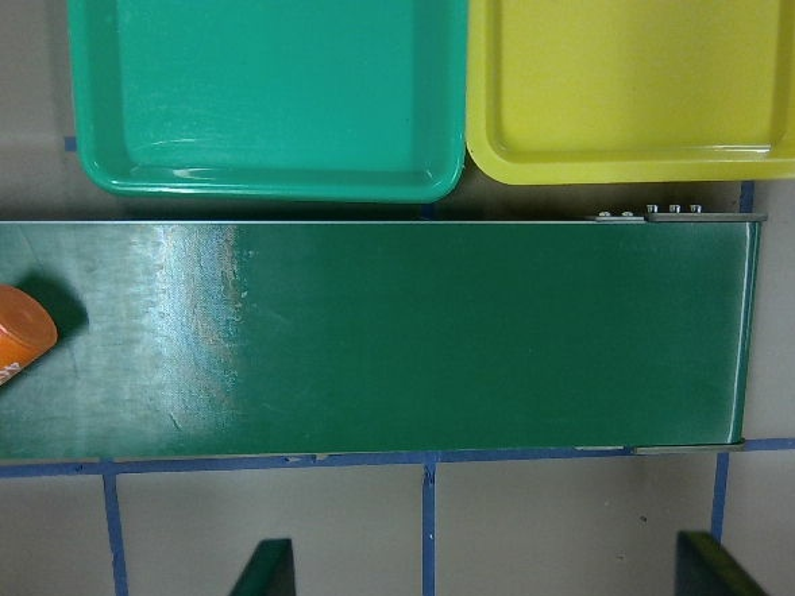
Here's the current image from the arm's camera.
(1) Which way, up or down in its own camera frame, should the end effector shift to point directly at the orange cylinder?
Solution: up
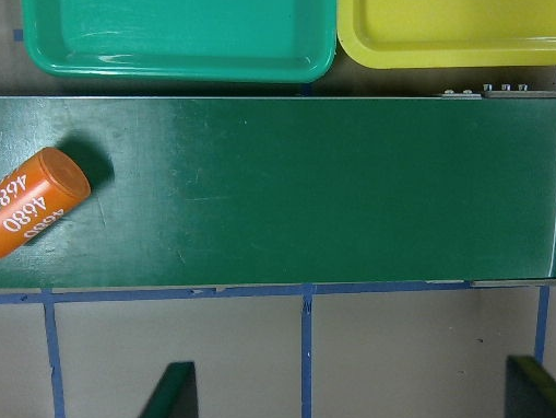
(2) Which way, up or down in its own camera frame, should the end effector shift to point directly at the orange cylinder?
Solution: up
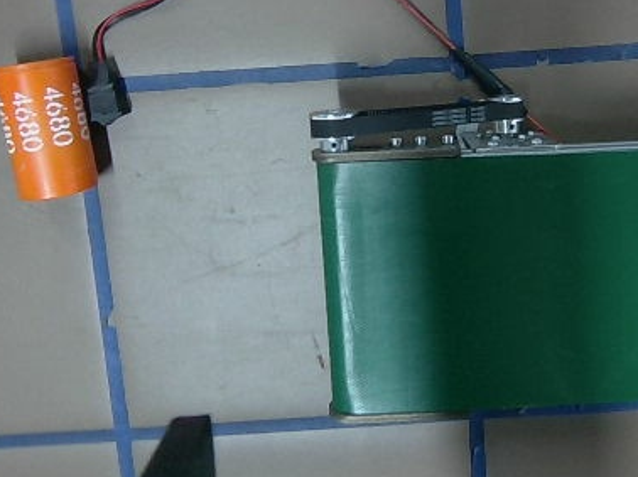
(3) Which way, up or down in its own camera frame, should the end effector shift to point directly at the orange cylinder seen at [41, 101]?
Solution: up
